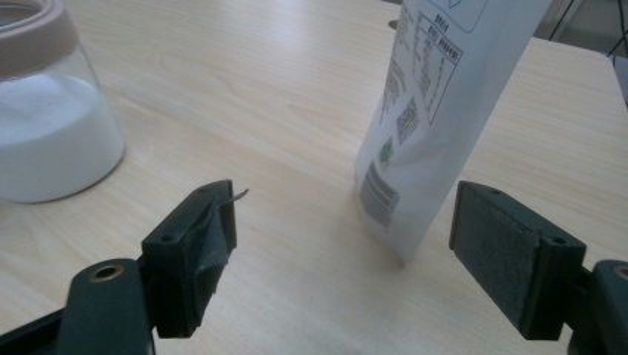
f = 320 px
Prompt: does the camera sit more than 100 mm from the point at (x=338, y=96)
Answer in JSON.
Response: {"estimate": true}

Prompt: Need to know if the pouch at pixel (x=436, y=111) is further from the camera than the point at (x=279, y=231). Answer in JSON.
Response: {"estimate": false}

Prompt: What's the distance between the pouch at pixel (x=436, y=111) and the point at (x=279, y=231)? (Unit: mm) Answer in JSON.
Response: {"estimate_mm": 111}

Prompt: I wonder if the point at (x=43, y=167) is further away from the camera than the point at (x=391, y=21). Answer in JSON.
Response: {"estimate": false}

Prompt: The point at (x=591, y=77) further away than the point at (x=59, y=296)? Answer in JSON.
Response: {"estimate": true}

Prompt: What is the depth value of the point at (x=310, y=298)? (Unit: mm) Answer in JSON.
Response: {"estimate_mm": 159}

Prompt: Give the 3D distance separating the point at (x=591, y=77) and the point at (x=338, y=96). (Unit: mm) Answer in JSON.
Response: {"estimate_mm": 276}

